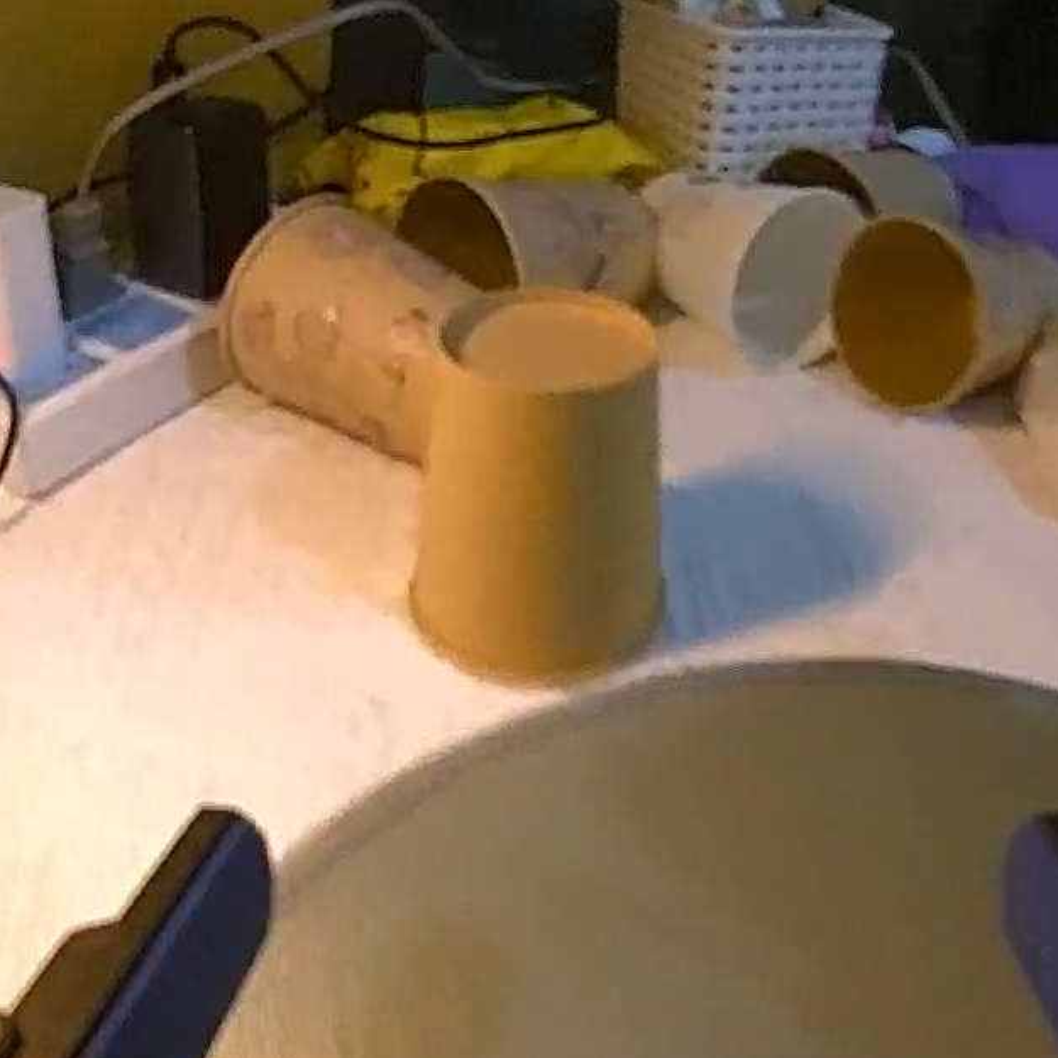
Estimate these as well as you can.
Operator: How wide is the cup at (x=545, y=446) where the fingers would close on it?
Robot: Approx. 5.5 cm
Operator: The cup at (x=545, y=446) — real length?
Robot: Approx. 9.6 cm
